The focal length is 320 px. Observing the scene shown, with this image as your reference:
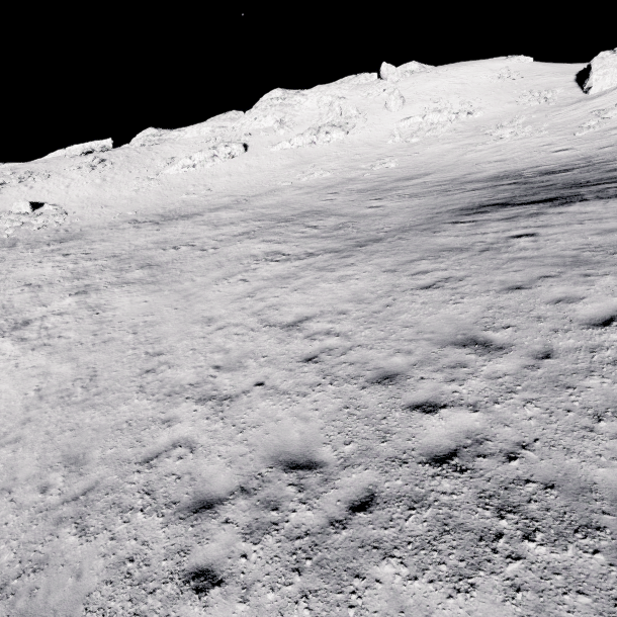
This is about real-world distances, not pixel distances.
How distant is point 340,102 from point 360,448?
62.8 meters

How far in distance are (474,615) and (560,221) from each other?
12530 mm

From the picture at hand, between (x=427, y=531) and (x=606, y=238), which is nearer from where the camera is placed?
(x=427, y=531)

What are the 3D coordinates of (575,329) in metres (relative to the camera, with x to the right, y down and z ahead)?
(5.06, 0.40, 6.19)

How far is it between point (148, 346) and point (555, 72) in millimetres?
63355

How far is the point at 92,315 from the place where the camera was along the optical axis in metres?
16.2

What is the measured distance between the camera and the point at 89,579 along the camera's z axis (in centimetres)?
494

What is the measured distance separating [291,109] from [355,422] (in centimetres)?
6487

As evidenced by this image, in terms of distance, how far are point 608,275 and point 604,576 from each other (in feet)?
22.1

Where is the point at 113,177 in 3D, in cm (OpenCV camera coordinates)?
(-2811, -1888, 4654)

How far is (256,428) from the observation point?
6661 millimetres

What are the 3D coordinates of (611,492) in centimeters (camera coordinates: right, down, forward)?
(345, 209, 371)

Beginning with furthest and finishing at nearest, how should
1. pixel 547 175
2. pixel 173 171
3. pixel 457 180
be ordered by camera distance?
1. pixel 173 171
2. pixel 457 180
3. pixel 547 175

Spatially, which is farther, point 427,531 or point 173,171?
point 173,171

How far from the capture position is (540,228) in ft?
36.7

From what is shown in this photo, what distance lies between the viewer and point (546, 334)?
6.32 m

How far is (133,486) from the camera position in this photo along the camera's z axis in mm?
6431

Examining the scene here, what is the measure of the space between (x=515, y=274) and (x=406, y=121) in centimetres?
4450

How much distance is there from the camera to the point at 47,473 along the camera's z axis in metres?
7.63

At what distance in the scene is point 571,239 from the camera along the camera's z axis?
9732 mm

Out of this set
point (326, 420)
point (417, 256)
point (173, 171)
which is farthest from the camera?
point (173, 171)

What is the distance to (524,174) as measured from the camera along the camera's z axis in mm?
22411

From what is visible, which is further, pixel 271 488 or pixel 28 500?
pixel 28 500
